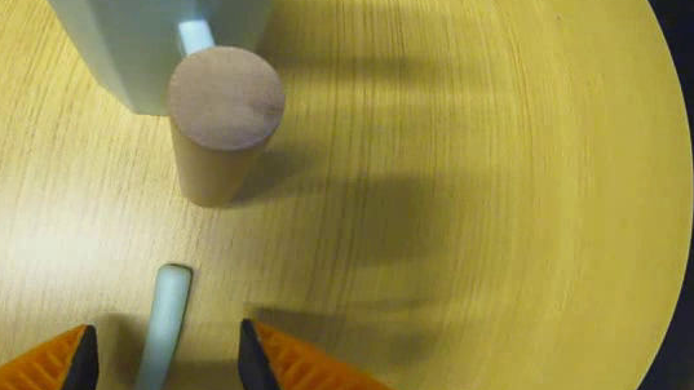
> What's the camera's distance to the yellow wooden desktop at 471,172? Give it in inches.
8.4 inches
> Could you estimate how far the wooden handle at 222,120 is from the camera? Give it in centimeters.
6.8 centimeters
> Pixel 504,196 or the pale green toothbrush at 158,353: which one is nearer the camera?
the pale green toothbrush at 158,353
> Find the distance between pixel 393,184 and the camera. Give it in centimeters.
19.4 centimeters
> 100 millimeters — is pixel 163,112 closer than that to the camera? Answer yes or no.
no
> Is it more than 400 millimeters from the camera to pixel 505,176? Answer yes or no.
no
